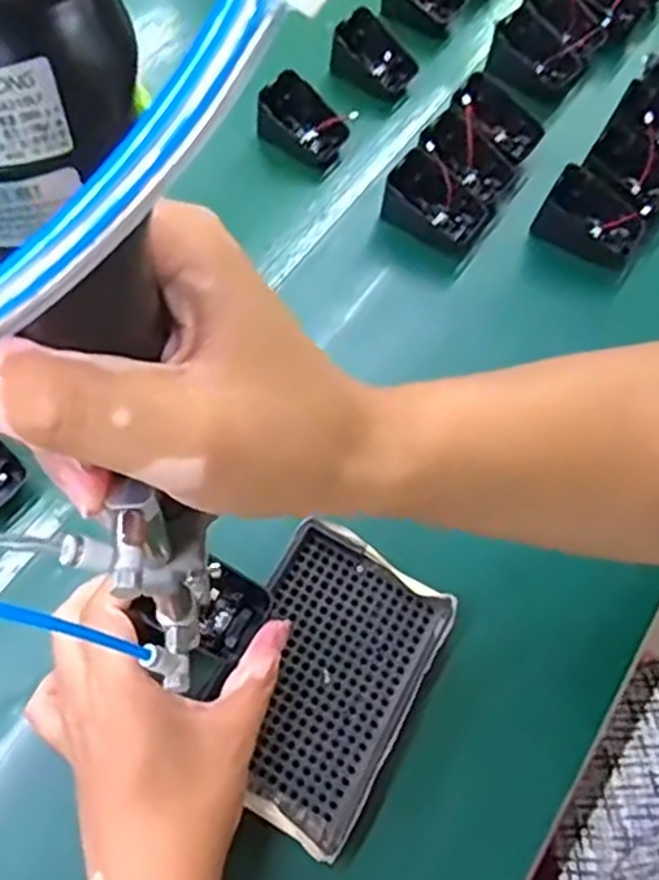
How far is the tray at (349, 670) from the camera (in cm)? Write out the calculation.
Endpoints: (384, 556), (257, 816)
True size ≈ 14.9 cm
Apparent size = sqrt((384 - 257)^2 + (816 - 556)^2) = 289 px
Focal length ≈ 770 px
Depth = focal length * true size / apparent size = 770 * 14.9 / 289 = 39.7 cm
